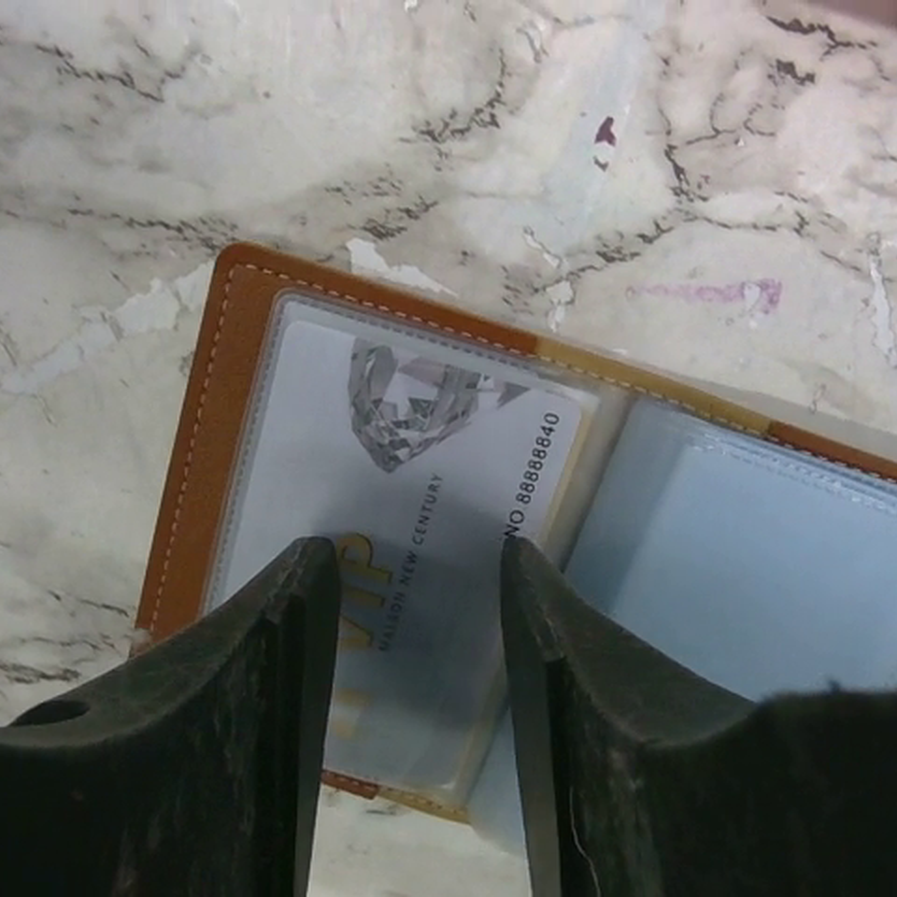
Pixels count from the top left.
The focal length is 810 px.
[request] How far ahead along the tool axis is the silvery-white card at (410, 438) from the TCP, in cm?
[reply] About 1.5 centimetres, forward only.
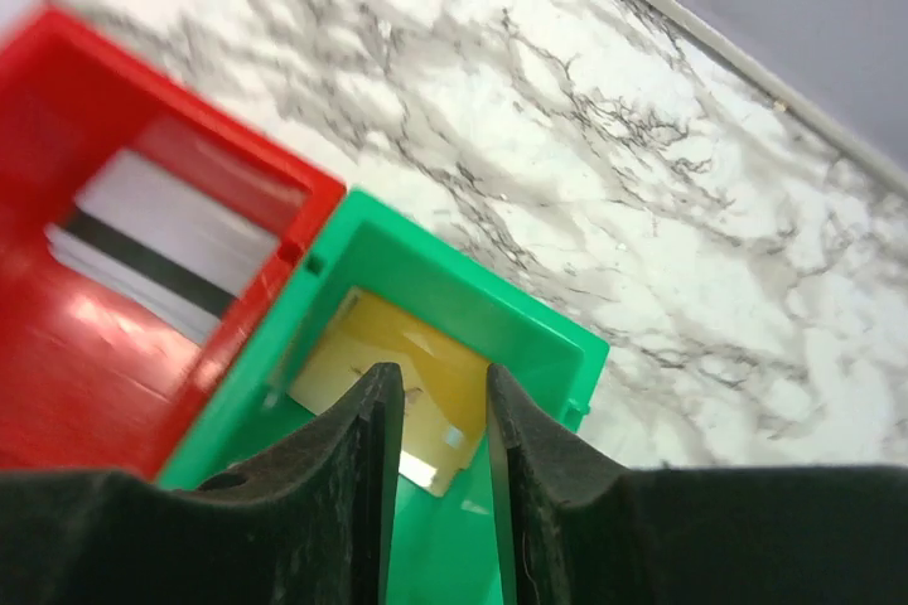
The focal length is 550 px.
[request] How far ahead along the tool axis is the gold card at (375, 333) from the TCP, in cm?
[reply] About 7.7 centimetres, forward only.
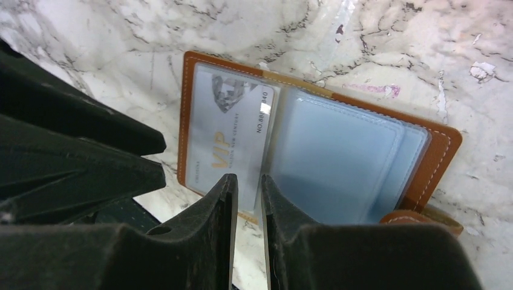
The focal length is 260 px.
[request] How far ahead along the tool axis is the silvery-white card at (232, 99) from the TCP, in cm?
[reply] About 4.4 centimetres, forward only.
